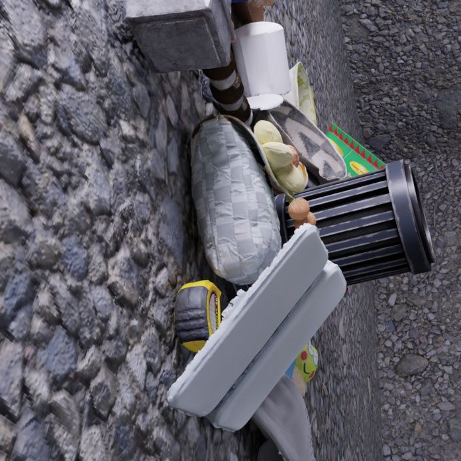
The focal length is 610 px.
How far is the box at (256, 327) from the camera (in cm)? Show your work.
Endpoints: (315, 226), (176, 409)
Actual size ≈ 22.9 cm
Size in pixels = √((315 - 176)² + (409 - 226)²) = 230 px
Depth = focal length × actual size / size in pixels = 610 × 22.9 / 230 = 60.7 cm
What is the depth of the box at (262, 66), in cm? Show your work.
Endpoints: (256, 22), (267, 109)
Actual size ≈ 12.2 cm
Size in pixels = √((267 - 256)² + (109 - 22)²) = 88 px
Depth = focal length × actual size / size in pixels = 610 × 12.2 / 88 = 84.6 cm
